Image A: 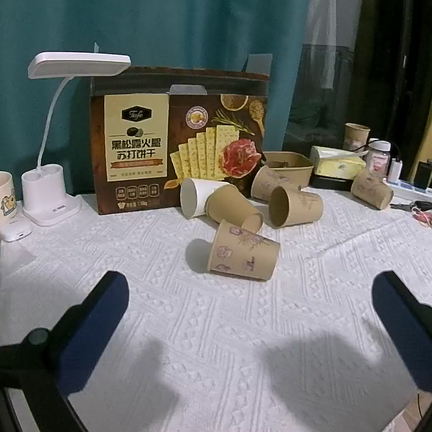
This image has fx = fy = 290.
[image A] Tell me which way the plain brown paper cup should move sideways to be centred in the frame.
Left
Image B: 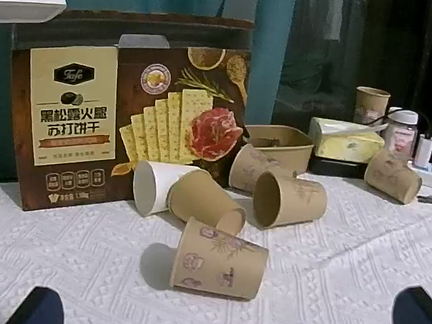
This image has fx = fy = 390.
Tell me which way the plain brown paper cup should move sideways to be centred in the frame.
Left
